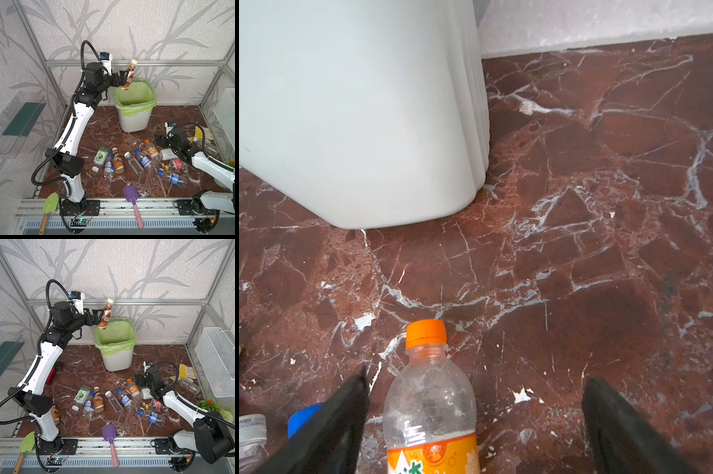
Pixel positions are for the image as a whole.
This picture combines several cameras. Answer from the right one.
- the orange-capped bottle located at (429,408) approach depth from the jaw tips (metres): 0.043
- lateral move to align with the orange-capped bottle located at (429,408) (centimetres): 2.4 to the left
